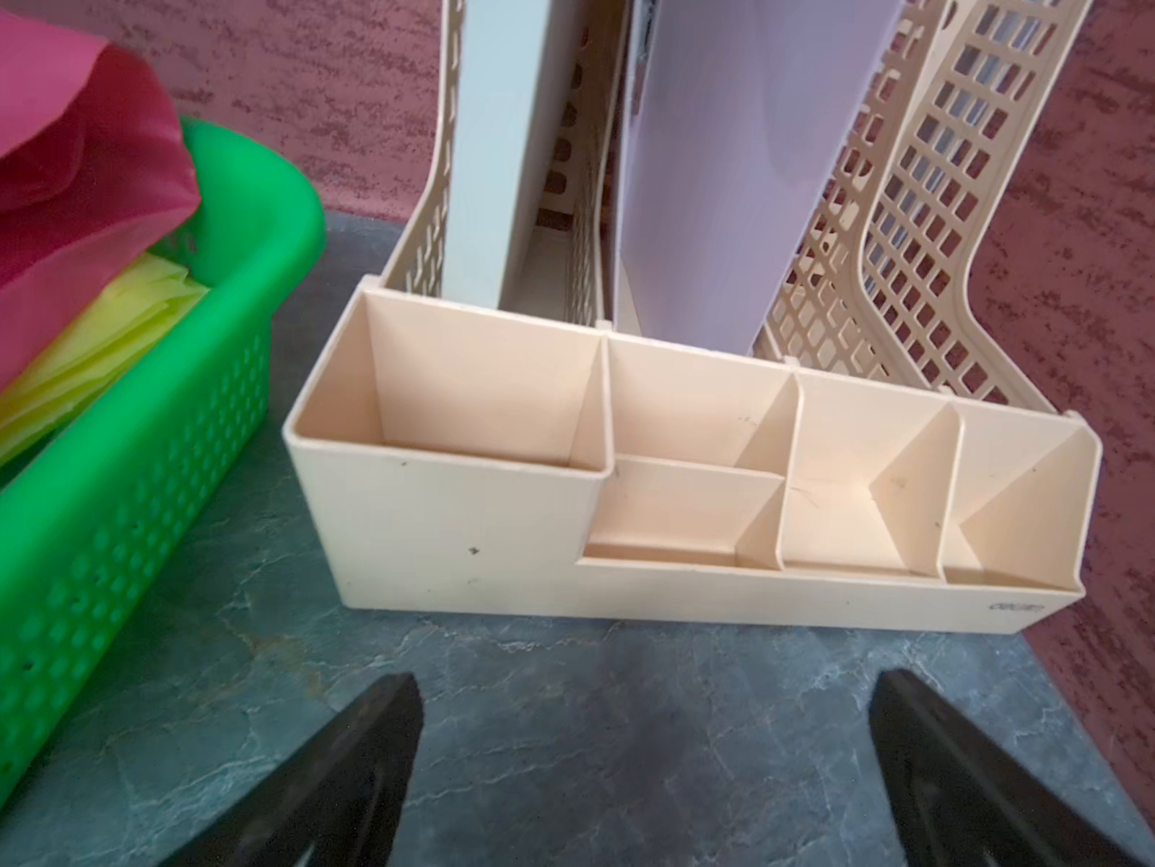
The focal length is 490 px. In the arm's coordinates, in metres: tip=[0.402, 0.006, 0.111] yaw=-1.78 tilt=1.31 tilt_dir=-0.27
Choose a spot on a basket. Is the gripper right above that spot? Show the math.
Basket: pixel (62, 552)
Going straight down, the gripper lands at: (571, 827)
Error right in the picture ≈ -0.114 m
Error up in the picture ≈ 0.017 m
Picture right, in the arm's axes = (cos(yaw), sin(yaw)) = (cos(-1.78), sin(-1.78)) = (-0.208, -0.978)
Picture up, in the arm's axes = (-sin(yaw), cos(yaw)) = (0.978, -0.208)
Move = error right × picture right + error up × picture up = -0.114 × (-0.208, -0.978) + 0.017 × (0.978, -0.208) = (0.040, 0.108) m
Target = tip + move = (0.402, 0.006) + (0.040, 0.108) = (0.442, 0.114) m
Distance to move = √(0.040² + 0.108²) = 0.115 m
Lined up (within 0.02 m)? 0.115 ≥ 0.02, so no
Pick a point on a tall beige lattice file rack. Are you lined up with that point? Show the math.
Tall beige lattice file rack: pixel (721, 443)
Going straight down, the gripper lands at: (571, 827)
Error right in the picture ≈ 0.048 m
Error up in the picture ≈ 0.123 m
Picture right, in the arm's axes = (cos(yaw), sin(yaw)) = (cos(-1.78), sin(-1.78)) = (-0.208, -0.978)
Picture up, in the arm's axes = (-sin(yaw), cos(yaw)) = (0.978, -0.208)
Move = error right × picture right + error up × picture up = 0.048 × (-0.208, -0.978) + 0.123 × (0.978, -0.208) = (0.110, -0.073) m
Target = tip + move = (0.402, 0.006) + (0.110, -0.073) = (0.512, -0.067) m
Distance to move = √(0.110² + (-0.073)²) = 0.132 m
Lined up (within 0.02 m)? 0.132 ≥ 0.02, so no
